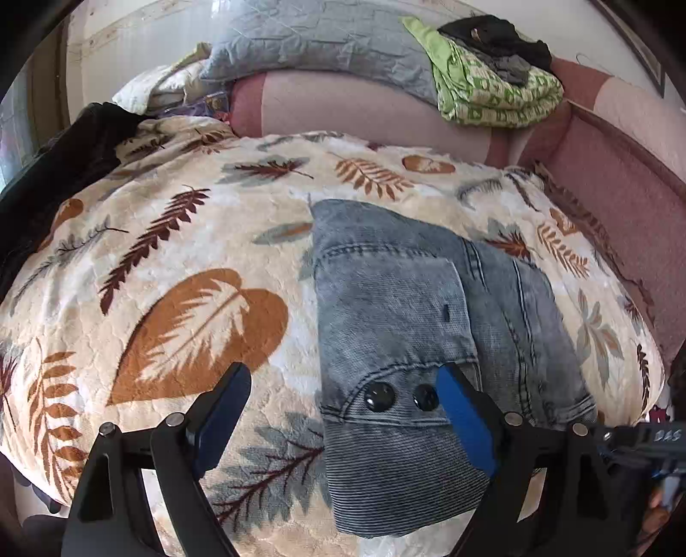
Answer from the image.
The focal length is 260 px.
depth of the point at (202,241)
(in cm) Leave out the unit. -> 24.7
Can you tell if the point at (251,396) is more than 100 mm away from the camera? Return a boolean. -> True
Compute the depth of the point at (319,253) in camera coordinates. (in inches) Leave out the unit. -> 7.4
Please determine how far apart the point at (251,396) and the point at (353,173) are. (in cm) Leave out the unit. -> 35.9
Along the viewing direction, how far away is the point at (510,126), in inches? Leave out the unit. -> 19.9
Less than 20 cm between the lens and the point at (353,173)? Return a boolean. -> False
